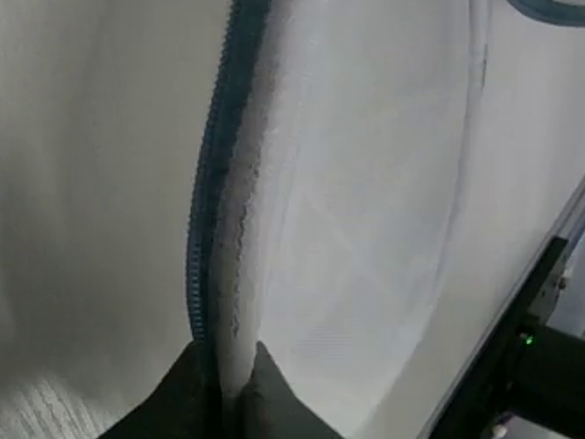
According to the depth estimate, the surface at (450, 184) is 11.1 inches from the camera.
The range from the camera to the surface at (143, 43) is 4.7 inches.
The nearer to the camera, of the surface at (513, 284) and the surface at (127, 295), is the surface at (127, 295).
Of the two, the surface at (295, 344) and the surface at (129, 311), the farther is the surface at (295, 344).
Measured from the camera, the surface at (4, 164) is 4.0 inches away.
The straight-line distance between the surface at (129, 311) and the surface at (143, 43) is 2.1 inches.
